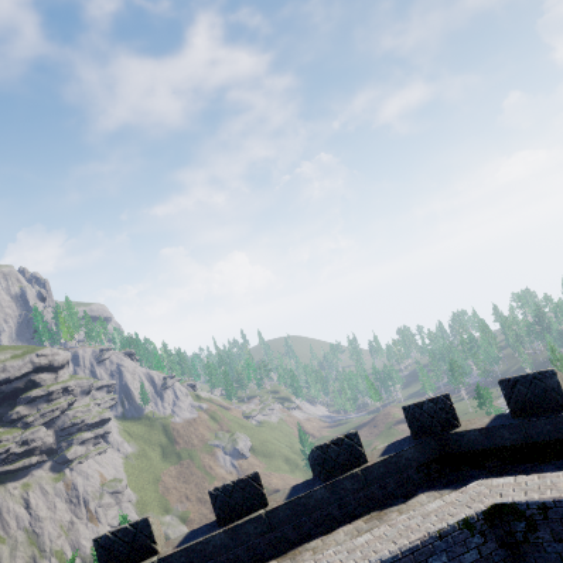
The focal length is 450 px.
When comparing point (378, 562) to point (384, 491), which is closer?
point (378, 562)

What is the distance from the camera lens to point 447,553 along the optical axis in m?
7.76

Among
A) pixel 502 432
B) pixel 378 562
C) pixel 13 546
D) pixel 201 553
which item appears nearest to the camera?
pixel 378 562

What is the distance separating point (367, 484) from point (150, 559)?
5604mm

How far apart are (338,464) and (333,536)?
1.69 meters

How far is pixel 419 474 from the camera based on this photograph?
40.1ft

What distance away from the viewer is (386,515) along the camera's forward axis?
11196 mm

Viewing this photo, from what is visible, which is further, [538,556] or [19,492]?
[19,492]

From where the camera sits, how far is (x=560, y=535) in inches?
297

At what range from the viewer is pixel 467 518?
7.93m

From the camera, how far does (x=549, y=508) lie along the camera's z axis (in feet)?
25.0

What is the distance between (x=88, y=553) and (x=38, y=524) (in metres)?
9.77

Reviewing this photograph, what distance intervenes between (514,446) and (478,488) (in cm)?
348

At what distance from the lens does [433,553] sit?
772 cm

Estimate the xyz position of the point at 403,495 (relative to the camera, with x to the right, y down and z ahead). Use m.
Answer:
(3.23, 5.69, 11.97)

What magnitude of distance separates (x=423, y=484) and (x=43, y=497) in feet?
287

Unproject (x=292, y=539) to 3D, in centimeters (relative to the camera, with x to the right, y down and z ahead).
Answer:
(27, 645, 1125)

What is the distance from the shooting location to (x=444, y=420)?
494 inches

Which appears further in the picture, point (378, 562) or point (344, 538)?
point (344, 538)

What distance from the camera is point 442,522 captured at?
26.2ft

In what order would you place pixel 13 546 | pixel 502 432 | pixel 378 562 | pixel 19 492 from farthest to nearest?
pixel 19 492
pixel 13 546
pixel 502 432
pixel 378 562

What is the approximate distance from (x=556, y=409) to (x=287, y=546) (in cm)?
745

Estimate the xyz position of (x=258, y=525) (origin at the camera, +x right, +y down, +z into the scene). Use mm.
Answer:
(-572, 6039, 11138)
